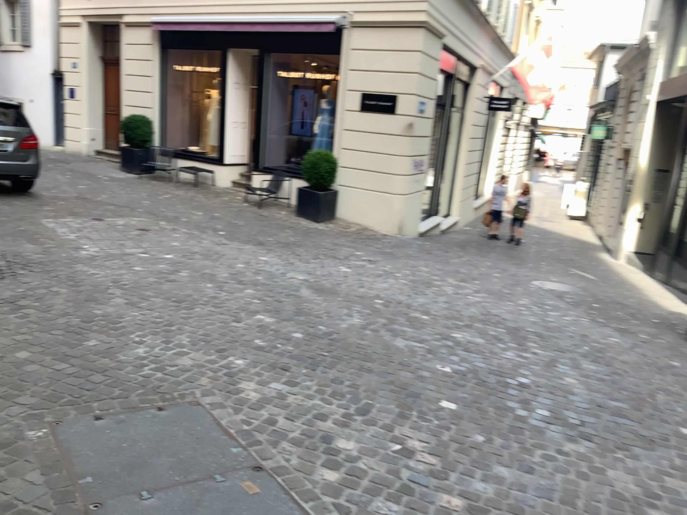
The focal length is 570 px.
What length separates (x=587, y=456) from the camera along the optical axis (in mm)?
2920

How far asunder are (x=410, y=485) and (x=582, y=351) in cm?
306

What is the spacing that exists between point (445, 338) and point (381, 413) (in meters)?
1.75

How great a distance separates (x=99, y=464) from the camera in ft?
7.59

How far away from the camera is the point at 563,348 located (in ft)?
16.1

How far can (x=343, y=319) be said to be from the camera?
16.0 feet

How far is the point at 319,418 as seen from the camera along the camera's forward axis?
9.73ft

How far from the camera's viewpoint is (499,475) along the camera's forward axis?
2.62m

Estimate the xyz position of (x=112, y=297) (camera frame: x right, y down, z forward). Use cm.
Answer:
(-182, 32, 462)

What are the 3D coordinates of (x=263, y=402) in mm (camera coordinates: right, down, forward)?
(-403, 778, 3076)

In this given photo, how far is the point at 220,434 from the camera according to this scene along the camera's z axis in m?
2.68

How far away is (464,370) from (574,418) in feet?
2.68

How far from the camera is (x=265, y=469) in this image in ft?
7.96

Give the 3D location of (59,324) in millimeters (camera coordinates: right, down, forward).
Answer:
(-1886, 452, 3867)

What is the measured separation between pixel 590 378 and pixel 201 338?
2.84 meters

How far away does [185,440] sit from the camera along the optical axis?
259cm

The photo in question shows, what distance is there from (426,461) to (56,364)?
6.90 ft
